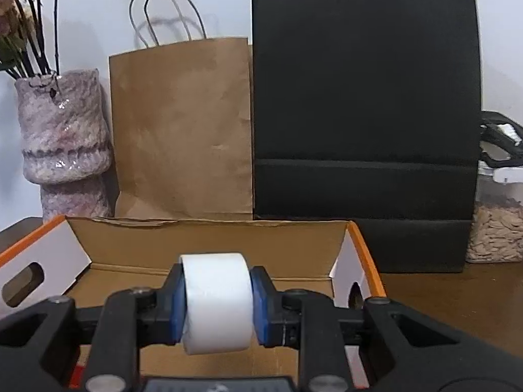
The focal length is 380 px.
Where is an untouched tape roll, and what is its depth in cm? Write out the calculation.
Pixel: (216, 280)
Edges: (215, 253), (218, 352)
Size in the image = sqrt((218 - 215)^2 + (352 - 253)^2) = 99 px
True size ≈ 3.5 cm
Distance = focal length * true size / size in the image = 380 * 3.5 / 99 = 13.4 cm
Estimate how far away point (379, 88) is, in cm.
36.0
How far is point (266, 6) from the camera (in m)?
0.373
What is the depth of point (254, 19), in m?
0.380
